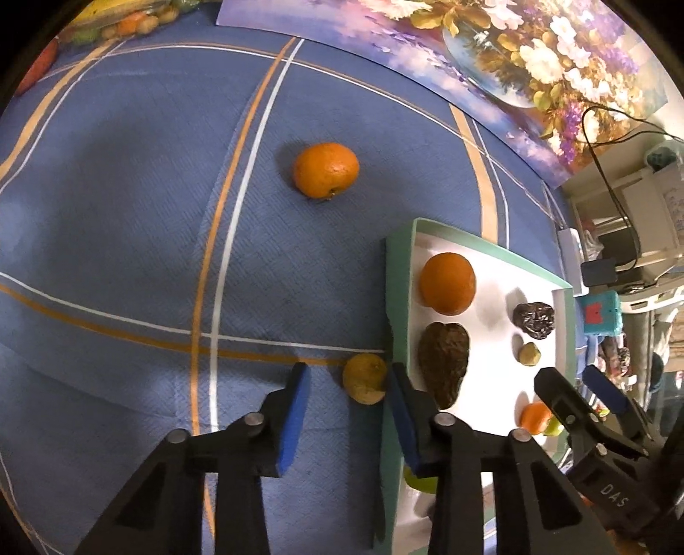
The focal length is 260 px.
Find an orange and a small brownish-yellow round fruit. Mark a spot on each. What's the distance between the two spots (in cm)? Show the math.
Orange: pixel (326, 168), depth ≈ 11.9 cm
Small brownish-yellow round fruit: pixel (364, 372), depth ≈ 12.3 cm
Gap in the image plane ≈ 10.2 cm
Depth gap = 12.3 - 11.9 = 0.4 cm
Total distance = √(gap in the image plane² + depth gap²) = √(10.2² + 0.4²) = 10.2 cm
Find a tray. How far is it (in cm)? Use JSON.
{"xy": [497, 384], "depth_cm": 19.1}
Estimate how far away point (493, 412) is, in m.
0.186
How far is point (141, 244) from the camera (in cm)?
10.0
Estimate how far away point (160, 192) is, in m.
0.105
